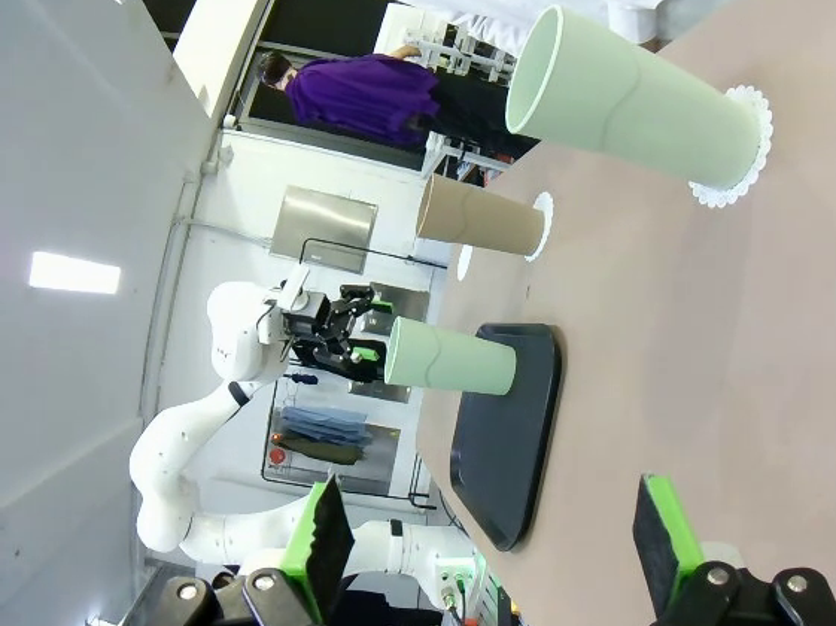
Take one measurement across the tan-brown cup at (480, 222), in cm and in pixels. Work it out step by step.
Physical size ≈ 7.3 cm
Edges: (475, 246), (487, 191)
Size in the image = √((487 - 475)² + (246 - 191)²) = 56 px
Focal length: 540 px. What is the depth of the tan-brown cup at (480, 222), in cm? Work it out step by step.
Depth = focal length · physical size / size in the image = 540 · 7.3 / 56 = 70.4 cm
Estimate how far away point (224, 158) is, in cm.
421.8
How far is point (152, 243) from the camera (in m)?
3.57
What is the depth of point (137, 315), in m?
3.53
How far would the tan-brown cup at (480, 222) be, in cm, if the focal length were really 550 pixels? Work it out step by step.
Depth = focal length · physical size / size in the image = 550 · 7.3 / 56 = 71.7 cm
